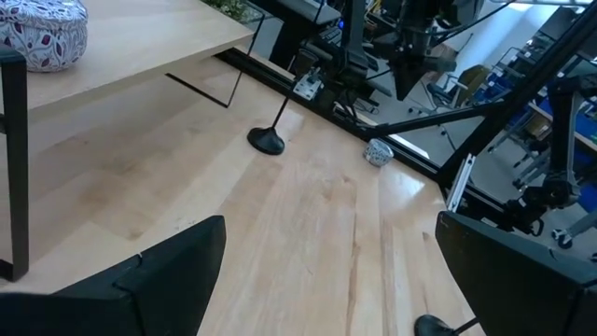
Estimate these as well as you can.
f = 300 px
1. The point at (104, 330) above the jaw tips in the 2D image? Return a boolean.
false
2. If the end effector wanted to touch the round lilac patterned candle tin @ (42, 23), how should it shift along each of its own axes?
left by 15.1 cm, up by 7.5 cm, forward by 8.3 cm
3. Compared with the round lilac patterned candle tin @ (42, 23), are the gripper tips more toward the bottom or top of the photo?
bottom
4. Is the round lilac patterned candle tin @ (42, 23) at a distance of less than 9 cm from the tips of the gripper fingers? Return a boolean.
false
